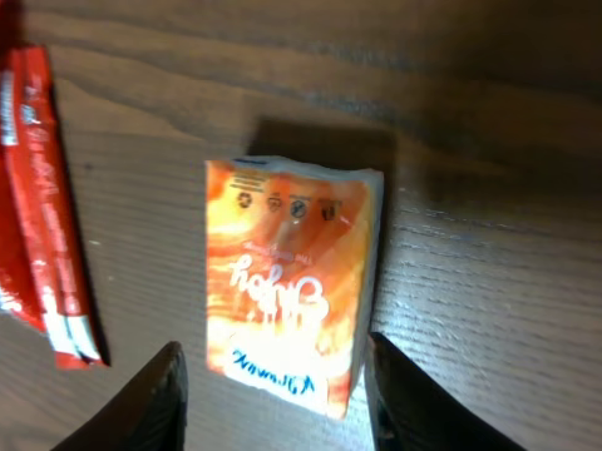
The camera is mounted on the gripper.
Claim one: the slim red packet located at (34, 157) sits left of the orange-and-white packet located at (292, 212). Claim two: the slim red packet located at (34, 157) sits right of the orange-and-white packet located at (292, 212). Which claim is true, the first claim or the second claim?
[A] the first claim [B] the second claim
[A] the first claim
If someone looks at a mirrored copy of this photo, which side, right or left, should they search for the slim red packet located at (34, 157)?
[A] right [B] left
[A] right
